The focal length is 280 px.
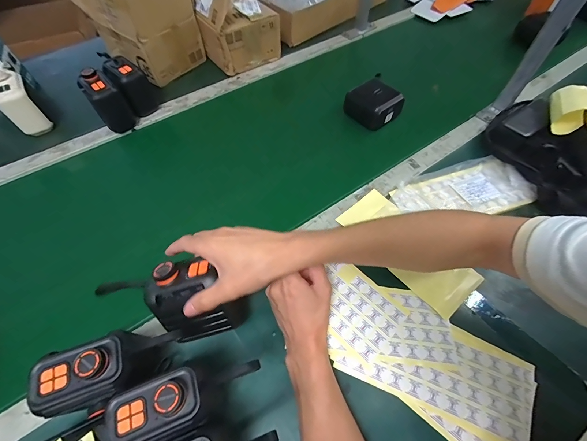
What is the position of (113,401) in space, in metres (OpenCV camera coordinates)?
(-0.159, 0.161, 0.245)

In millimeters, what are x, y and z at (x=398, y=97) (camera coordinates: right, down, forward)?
(209, -244, 550)

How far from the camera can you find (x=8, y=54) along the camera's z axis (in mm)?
586

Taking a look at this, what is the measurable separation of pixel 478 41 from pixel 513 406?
990mm

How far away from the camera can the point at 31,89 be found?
535 mm

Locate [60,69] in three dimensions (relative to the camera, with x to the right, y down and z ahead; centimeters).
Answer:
(-61.4, -39.8, 72.7)

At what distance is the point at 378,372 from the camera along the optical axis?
1.087 feet

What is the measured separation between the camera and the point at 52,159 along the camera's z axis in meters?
0.534

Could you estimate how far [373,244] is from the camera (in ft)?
0.941

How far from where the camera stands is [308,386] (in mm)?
289

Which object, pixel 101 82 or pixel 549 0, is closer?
pixel 101 82

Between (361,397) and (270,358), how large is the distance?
115 millimetres

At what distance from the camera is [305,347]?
30.8 centimetres

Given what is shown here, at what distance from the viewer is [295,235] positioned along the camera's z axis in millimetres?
286

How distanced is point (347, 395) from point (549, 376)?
0.826 feet

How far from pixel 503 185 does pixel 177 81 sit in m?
0.720

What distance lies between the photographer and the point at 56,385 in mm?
252

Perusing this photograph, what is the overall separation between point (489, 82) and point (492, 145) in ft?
2.018

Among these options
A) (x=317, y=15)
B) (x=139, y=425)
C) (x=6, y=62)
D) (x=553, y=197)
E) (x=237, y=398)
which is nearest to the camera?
(x=139, y=425)

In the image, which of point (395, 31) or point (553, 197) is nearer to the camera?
point (553, 197)

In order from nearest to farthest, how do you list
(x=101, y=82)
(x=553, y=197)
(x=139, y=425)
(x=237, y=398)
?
1. (x=139, y=425)
2. (x=237, y=398)
3. (x=553, y=197)
4. (x=101, y=82)

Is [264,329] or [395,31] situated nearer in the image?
[264,329]

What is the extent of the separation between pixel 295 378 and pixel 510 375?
0.832ft
